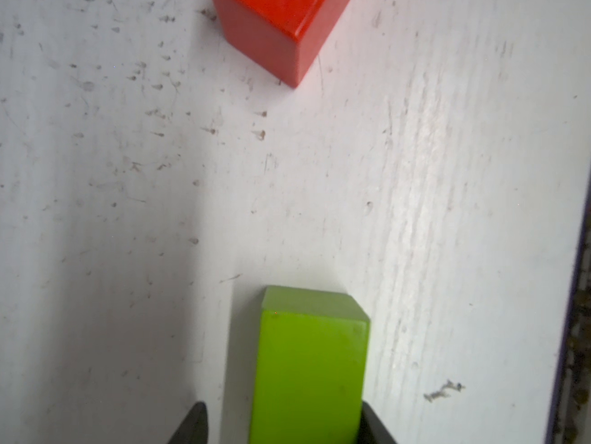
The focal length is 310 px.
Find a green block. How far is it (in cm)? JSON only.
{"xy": [315, 323], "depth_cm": 8.1}
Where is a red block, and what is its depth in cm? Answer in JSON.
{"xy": [278, 14], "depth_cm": 7.8}
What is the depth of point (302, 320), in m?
0.081
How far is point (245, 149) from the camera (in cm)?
10.8
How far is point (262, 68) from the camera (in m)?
0.106
